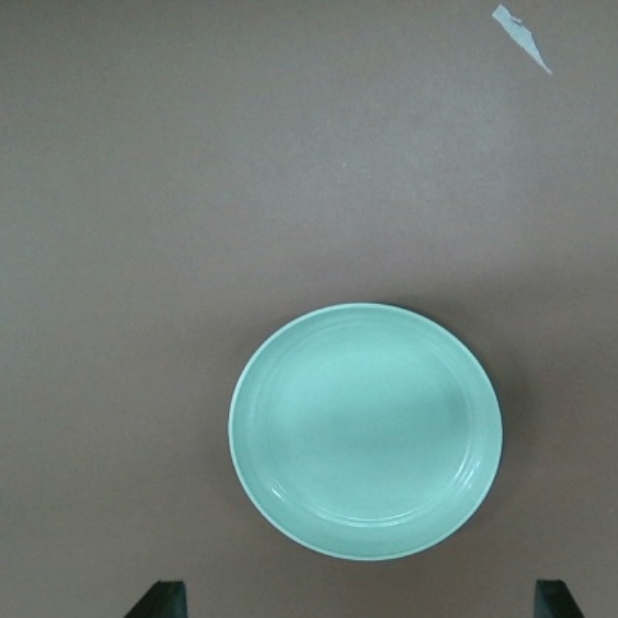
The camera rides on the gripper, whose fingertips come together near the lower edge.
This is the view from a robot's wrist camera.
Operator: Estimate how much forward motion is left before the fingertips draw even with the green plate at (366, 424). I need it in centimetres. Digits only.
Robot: 28.3
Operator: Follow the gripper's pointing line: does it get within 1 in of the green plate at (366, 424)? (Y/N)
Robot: Y.
